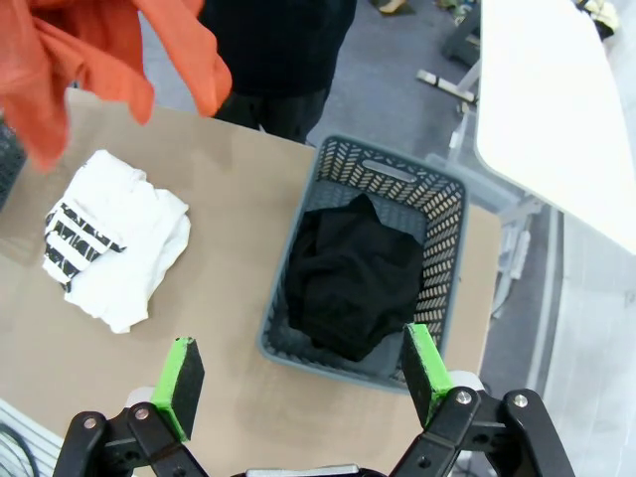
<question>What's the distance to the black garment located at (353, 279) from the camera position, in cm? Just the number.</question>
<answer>40.5</answer>
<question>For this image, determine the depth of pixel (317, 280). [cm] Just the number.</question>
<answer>42.0</answer>
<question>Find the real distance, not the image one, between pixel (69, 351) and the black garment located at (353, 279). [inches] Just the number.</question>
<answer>17.6</answer>
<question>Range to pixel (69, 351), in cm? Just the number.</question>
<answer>45.3</answer>
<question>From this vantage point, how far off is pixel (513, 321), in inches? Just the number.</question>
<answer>59.3</answer>
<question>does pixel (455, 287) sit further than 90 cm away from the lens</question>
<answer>No.</answer>
